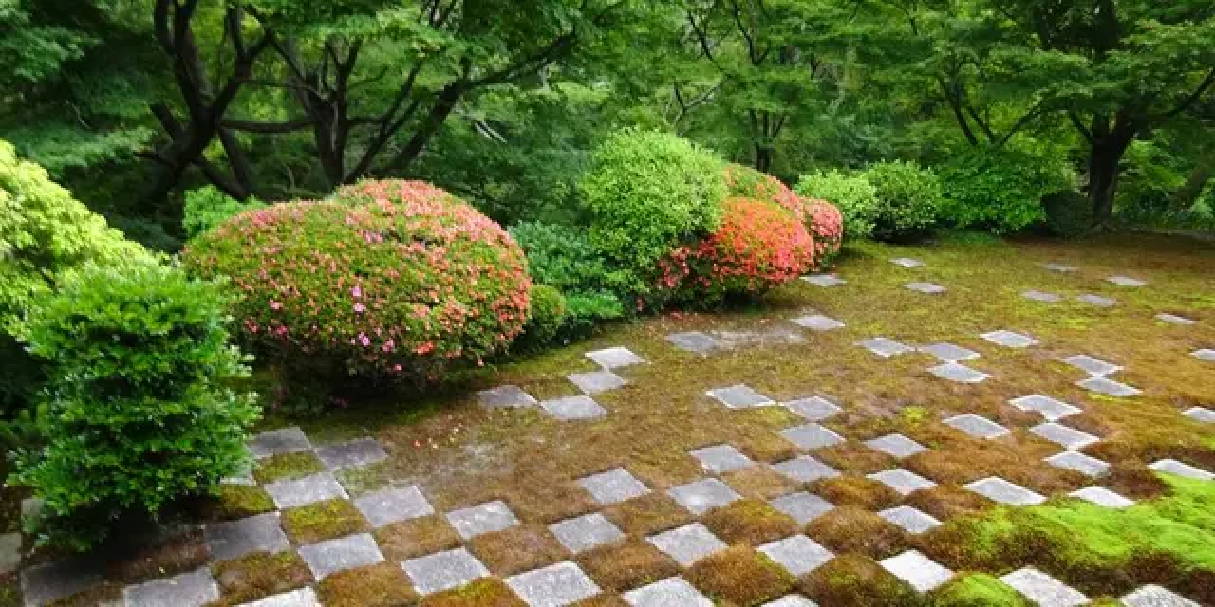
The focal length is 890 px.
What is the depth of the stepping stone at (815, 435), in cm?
494.1
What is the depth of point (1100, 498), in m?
4.215
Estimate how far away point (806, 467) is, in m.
4.527
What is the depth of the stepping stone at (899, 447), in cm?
482.0
